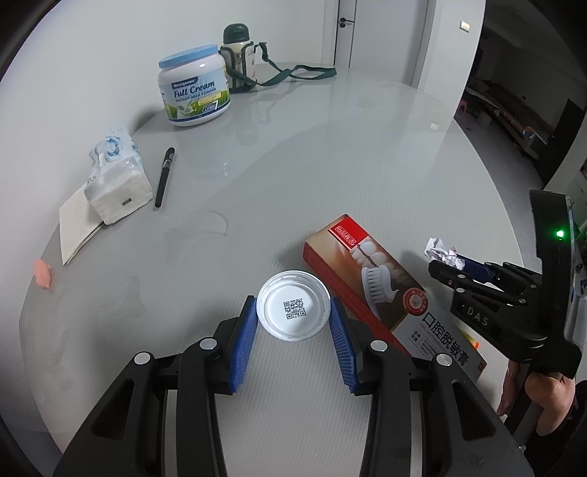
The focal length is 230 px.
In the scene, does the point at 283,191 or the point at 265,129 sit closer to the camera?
the point at 283,191

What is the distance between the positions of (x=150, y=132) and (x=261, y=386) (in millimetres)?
532

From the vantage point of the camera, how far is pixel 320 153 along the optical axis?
32.1 cm

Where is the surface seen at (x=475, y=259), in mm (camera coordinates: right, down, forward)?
(241, 19, 227)

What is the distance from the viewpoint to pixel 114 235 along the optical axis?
0.785 feet

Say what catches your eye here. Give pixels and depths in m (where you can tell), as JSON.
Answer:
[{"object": "paper ball", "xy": [437, 251], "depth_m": 0.198}, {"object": "strapped bottle", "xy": [239, 55], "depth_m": 0.384}, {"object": "white round lid", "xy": [292, 310], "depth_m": 0.124}, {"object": "grey table", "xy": [330, 154], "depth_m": 0.320}, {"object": "black pen", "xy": [164, 176], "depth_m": 0.283}, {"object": "pink scrap", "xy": [42, 273]}]

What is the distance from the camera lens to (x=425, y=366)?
6.6 centimetres

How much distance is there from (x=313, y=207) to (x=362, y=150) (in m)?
0.156

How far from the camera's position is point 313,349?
0.179 m

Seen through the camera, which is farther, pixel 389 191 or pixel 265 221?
pixel 389 191

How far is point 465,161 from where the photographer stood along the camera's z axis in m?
0.348

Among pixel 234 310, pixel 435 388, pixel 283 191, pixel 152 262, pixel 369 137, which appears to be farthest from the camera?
pixel 369 137

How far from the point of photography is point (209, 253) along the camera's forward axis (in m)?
0.228

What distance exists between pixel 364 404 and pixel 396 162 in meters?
0.335

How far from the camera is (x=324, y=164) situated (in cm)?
30.6

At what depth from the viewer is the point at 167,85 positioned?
0.286m

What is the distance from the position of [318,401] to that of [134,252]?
257 millimetres

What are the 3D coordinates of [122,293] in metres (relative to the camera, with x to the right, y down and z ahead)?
(-0.196, 0.055, 0.198)
